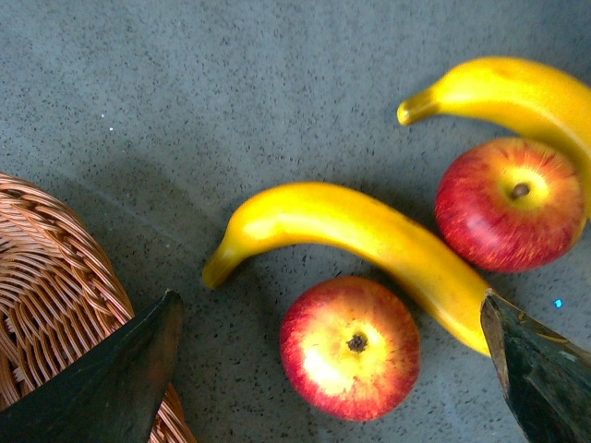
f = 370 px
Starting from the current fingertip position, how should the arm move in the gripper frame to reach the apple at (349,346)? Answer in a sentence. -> Travel 1.6 centimetres to the right, 6.3 centimetres down and 4.2 centimetres forward.
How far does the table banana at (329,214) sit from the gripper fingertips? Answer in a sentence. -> That's about 12.1 centimetres.
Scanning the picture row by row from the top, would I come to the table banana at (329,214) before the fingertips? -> Yes.
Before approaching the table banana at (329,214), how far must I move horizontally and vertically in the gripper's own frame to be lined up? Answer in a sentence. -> The sideways and vertical offset from the gripper's axis to the table banana at (329,214) is 1.2 centimetres to the right and 3.4 centimetres down.
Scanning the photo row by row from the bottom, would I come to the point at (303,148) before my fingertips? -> No.
